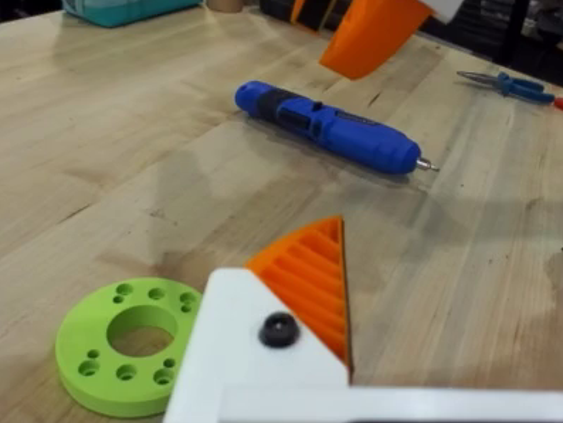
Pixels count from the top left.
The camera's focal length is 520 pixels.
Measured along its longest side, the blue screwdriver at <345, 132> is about 23.7 centimeters.
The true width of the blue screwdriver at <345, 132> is 4.2 centimeters.
